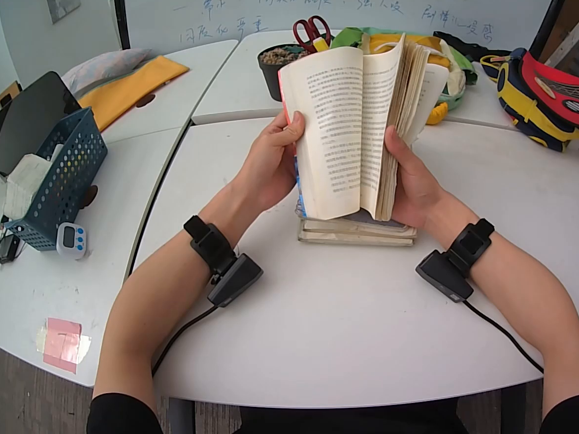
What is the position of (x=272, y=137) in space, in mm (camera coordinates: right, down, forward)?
(-22, -92, 346)

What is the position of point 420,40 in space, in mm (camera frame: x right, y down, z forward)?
(265, -416, 558)

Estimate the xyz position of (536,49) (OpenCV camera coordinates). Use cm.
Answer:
(81.2, -66.2, 69.3)

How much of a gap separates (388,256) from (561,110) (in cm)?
47.9

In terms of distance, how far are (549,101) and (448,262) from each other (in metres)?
0.446

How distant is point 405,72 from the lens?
0.280 metres

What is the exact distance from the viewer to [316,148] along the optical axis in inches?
13.53

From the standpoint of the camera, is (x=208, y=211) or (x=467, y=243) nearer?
(x=467, y=243)

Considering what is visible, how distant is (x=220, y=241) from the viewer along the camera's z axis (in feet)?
1.110

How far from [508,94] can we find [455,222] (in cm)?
41.6

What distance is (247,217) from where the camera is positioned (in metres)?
0.361

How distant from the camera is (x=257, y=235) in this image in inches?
16.35

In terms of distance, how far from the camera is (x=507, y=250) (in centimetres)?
27.2

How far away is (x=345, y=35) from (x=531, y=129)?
47.2 centimetres

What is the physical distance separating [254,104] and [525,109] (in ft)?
1.805

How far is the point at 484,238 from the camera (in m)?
0.286

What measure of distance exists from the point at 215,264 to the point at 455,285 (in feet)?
0.916

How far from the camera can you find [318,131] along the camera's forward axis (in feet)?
1.125

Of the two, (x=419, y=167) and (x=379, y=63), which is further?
(x=379, y=63)

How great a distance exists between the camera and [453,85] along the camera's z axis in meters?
0.526

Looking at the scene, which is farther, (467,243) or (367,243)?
(367,243)
